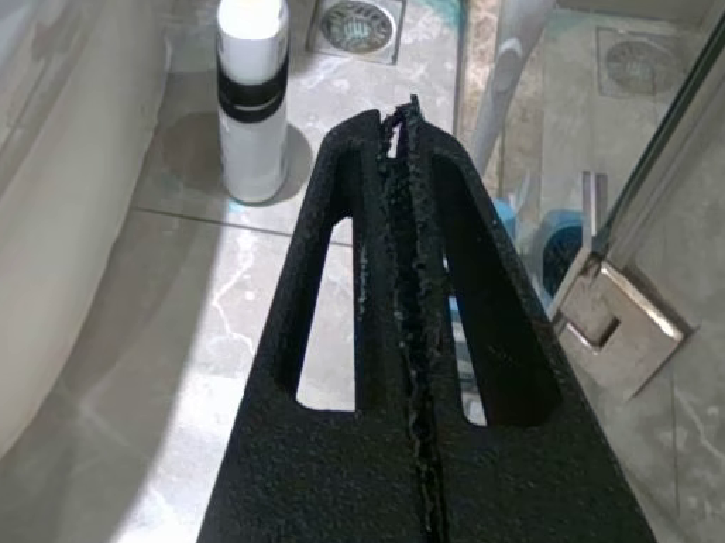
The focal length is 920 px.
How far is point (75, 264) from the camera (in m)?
0.774
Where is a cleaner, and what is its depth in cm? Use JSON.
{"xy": [253, 76], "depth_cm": 74.2}
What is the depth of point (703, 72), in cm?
37.9
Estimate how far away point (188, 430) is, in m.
0.763
